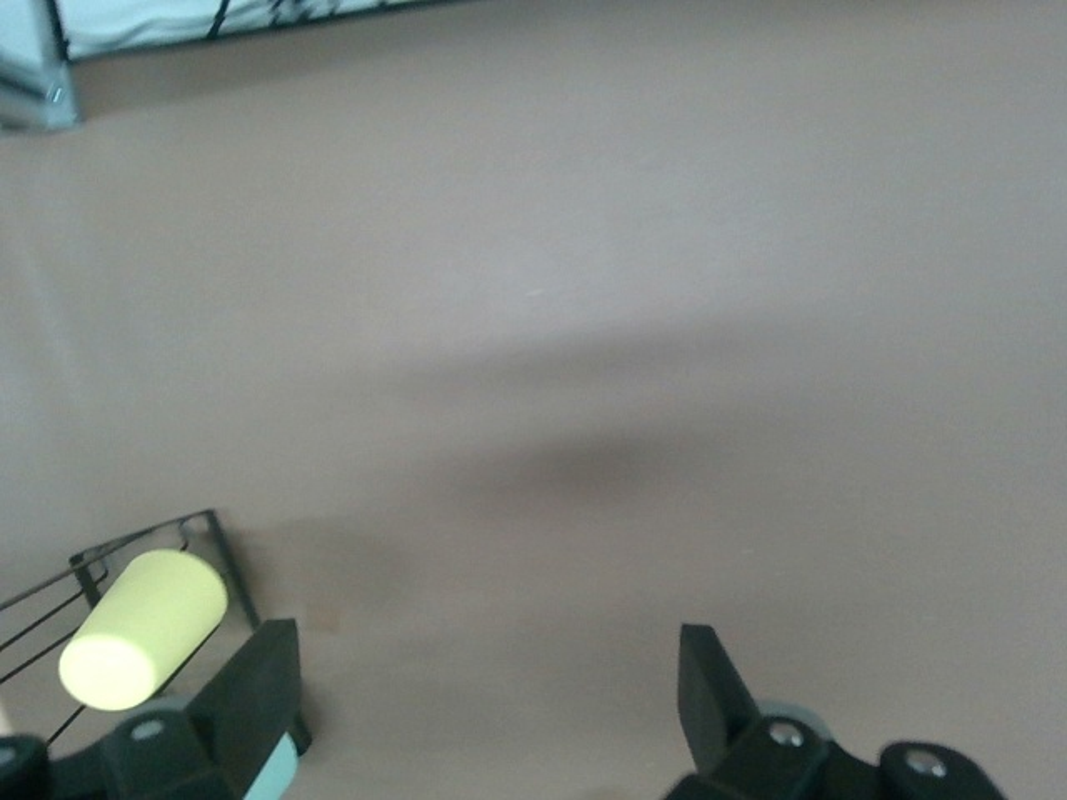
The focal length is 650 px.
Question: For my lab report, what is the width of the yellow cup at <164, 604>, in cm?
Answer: Approximately 6.7 centimetres

